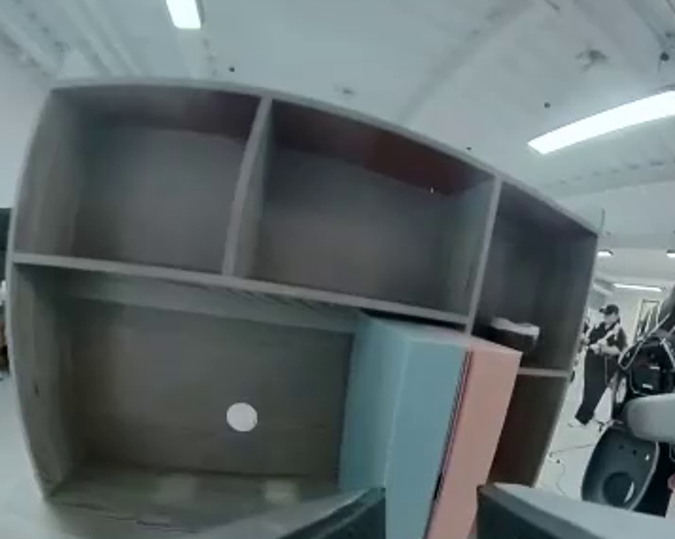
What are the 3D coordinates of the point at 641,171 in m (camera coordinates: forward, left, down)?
(1.913, -2.916, -1.280)

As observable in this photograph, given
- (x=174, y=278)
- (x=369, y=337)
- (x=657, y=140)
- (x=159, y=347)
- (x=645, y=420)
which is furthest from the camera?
(x=657, y=140)

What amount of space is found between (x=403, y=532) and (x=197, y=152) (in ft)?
1.927

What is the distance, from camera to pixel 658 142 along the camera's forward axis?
5.022 feet

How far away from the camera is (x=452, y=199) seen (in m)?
0.490

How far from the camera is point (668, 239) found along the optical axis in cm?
243.5

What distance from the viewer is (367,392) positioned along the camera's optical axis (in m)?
0.334

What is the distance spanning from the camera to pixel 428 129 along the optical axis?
2978 mm

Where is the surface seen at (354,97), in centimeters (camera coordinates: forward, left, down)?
(280.8, -8.9, -170.6)

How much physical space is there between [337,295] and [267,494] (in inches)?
14.10

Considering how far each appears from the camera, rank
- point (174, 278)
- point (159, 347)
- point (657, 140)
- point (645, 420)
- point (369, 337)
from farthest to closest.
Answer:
point (657, 140), point (159, 347), point (369, 337), point (174, 278), point (645, 420)

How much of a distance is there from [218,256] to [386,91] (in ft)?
9.078

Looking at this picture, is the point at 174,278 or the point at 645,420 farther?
the point at 174,278

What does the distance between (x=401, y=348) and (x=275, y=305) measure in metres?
0.255

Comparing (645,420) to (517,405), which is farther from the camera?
(517,405)

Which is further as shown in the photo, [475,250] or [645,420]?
[475,250]

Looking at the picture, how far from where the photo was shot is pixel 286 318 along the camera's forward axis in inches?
17.74

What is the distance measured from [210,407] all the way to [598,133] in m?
2.562

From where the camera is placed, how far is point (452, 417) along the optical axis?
0.753 feet

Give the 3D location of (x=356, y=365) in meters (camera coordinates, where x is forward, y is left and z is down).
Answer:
(0.426, -0.025, 0.147)

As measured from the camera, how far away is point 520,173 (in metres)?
3.146

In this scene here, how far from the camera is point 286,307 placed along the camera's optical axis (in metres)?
0.451

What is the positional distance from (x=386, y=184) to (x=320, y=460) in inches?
19.72
